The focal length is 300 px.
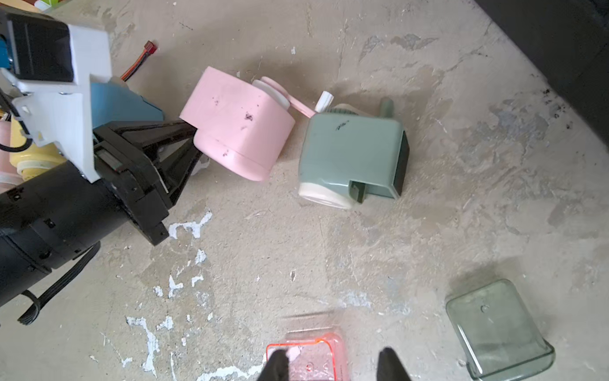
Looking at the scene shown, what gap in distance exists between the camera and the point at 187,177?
281 mm

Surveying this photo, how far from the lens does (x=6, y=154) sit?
382 mm

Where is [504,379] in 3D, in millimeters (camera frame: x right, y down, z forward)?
(131, 115, 181)

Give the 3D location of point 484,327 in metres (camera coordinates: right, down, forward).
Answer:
(0.124, 0.088, 0.192)

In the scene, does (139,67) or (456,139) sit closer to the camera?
(456,139)

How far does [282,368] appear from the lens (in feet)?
0.28

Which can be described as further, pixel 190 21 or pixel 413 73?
pixel 190 21

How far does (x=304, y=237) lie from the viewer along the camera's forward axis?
0.29 metres

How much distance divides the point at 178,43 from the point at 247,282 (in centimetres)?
30.7

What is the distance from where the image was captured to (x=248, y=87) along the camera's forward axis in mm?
257

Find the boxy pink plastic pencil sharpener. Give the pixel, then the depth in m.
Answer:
(239, 125), 0.253 m

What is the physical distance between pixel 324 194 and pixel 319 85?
13.2cm

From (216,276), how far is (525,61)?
343 mm

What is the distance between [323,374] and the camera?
10.06 inches

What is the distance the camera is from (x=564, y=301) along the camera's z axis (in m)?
0.20

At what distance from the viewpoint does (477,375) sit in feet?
0.62

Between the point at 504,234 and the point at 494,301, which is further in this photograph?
the point at 504,234

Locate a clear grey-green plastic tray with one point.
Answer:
(499, 336)

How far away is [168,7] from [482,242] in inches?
18.74
